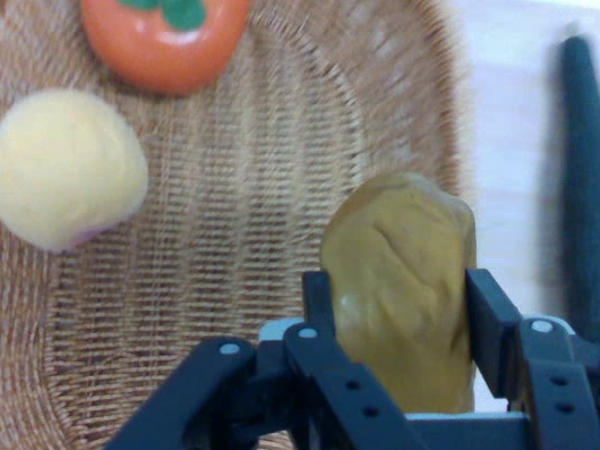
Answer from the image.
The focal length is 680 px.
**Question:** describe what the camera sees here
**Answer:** A black gripper is around a dull yellow-brown lump at the edge of a wicker basket that also holds a pale yellow round item and an orange one with a green top, with a long dark green object off to the right.

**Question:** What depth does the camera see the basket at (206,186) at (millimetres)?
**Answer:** 378 millimetres

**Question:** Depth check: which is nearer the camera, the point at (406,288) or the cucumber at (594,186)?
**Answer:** the point at (406,288)

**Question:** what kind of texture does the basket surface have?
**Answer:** woven, wicker-like

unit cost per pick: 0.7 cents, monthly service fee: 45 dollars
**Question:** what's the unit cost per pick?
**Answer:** 0.7 cents

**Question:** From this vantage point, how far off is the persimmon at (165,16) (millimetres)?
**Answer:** 336 millimetres

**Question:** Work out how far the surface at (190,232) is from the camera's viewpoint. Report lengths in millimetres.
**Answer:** 373 millimetres

